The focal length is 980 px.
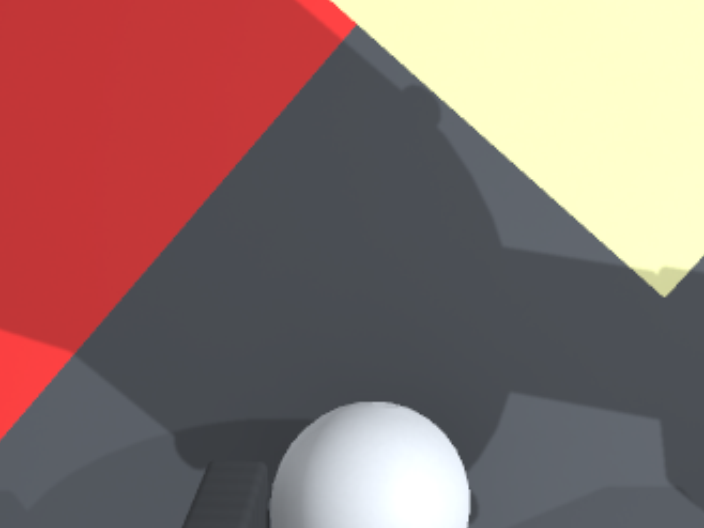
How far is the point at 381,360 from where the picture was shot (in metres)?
0.143

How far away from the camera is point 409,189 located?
14.1 centimetres

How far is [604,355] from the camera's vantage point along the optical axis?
0.133 m

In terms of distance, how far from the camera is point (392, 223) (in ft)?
0.465

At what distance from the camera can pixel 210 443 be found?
151 mm

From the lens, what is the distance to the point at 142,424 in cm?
15.4
